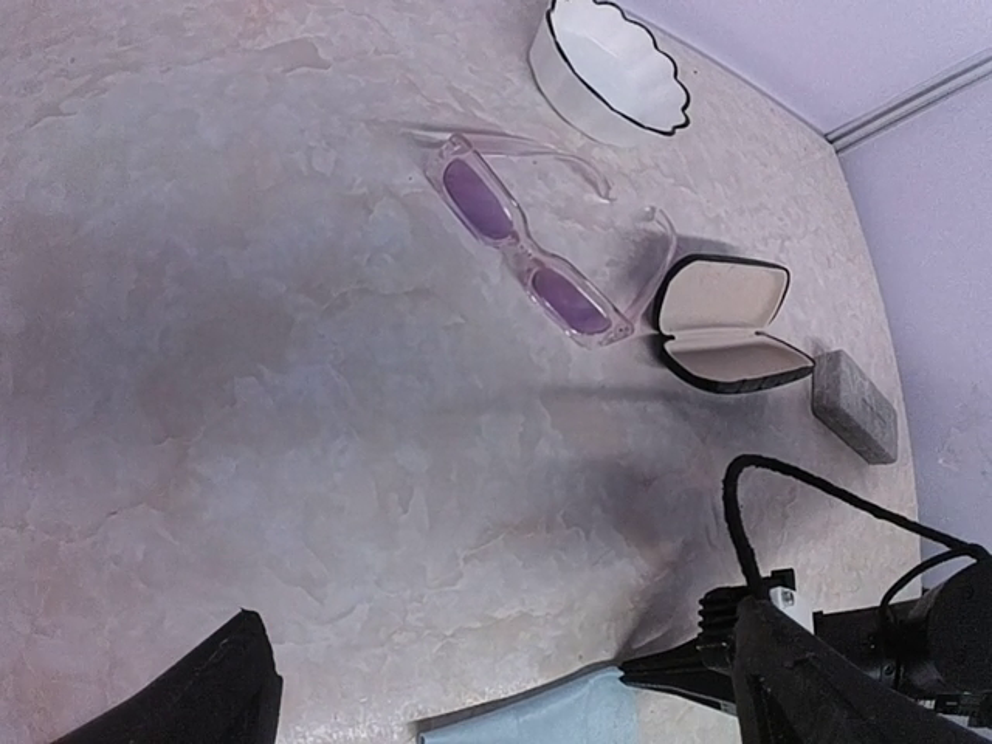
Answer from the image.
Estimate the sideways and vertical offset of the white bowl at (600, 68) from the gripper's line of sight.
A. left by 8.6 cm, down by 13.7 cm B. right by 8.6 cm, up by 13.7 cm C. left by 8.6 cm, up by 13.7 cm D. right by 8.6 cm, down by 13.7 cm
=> B.
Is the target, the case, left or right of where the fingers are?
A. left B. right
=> B.
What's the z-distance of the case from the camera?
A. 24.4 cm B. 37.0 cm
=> B.
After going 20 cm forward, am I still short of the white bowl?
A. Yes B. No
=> A.
